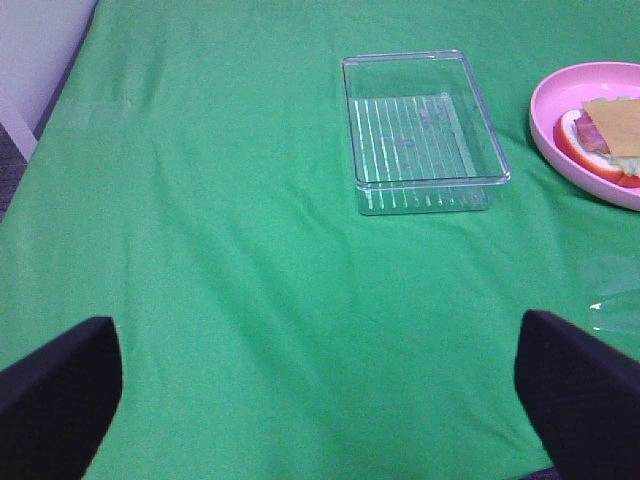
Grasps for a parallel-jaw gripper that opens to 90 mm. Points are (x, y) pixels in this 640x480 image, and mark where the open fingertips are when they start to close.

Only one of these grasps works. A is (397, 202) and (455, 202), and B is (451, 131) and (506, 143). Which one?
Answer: B

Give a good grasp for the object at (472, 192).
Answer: [[454, 131], [499, 132]]

